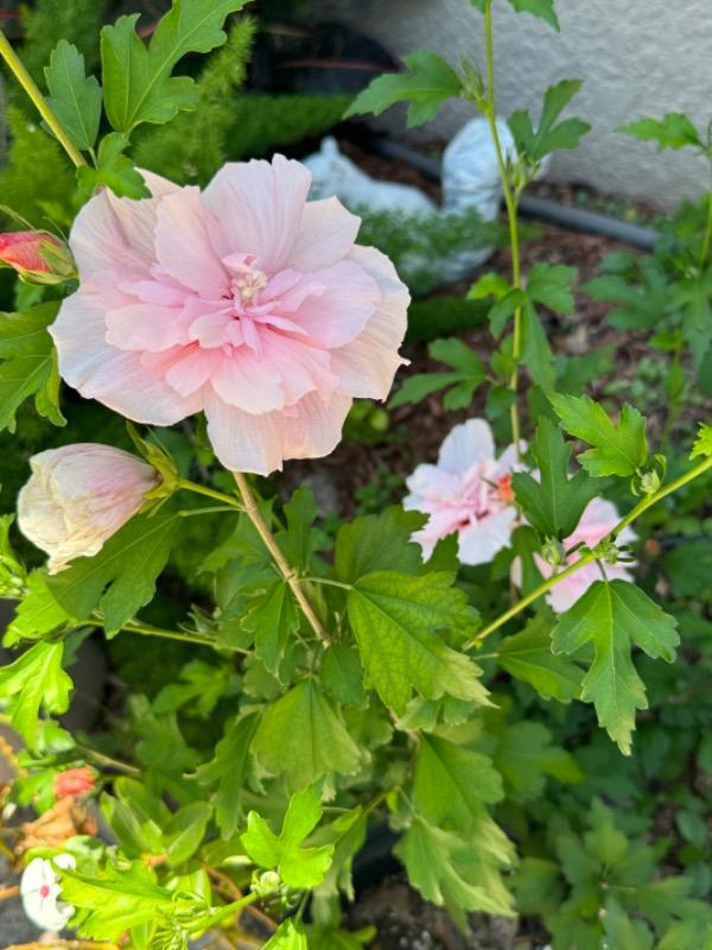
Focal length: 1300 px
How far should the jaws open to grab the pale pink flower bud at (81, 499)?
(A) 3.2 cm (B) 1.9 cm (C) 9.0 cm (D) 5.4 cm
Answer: (A) 3.2 cm
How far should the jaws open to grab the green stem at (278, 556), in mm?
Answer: 4 mm
